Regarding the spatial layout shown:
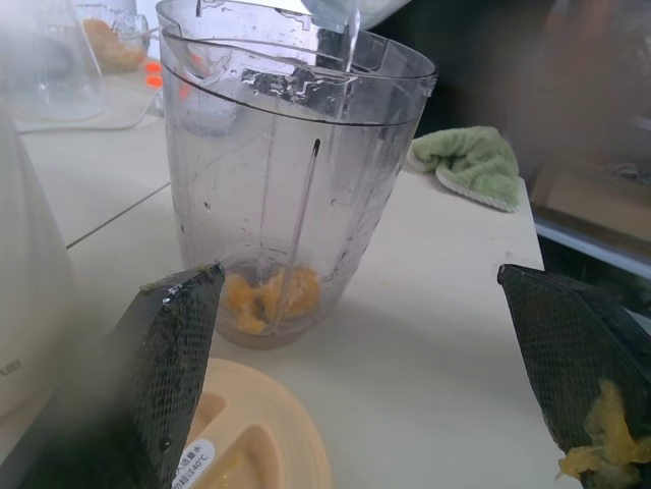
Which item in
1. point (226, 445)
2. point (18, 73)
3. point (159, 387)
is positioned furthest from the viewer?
point (18, 73)

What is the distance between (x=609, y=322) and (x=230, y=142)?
0.14 meters

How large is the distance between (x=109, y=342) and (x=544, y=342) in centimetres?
8.0

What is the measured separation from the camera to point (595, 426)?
0.07 m

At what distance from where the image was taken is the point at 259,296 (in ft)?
0.72

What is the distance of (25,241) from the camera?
162 millimetres

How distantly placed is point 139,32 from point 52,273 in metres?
0.57

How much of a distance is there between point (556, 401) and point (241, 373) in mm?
164

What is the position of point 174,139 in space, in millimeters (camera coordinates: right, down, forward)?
(-70, -49, 187)

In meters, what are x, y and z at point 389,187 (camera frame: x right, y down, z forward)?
(0.033, -0.029, 0.205)

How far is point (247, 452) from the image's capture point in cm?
18.0

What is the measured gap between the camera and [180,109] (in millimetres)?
171

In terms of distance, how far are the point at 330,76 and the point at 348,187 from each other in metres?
0.05

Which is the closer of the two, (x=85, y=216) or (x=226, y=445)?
(x=226, y=445)

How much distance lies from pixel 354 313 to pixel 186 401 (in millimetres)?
221

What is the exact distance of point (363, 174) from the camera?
0.580 feet

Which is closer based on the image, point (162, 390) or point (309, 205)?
point (162, 390)

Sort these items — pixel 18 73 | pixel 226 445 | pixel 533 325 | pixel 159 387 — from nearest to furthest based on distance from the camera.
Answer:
1. pixel 159 387
2. pixel 533 325
3. pixel 226 445
4. pixel 18 73

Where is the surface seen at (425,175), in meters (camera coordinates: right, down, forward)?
(0.137, -0.093, 0.542)

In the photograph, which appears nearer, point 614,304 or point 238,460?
point 614,304

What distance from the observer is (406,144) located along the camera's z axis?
187mm

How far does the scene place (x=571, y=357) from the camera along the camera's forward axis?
0.238ft

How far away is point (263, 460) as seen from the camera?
17.9 cm
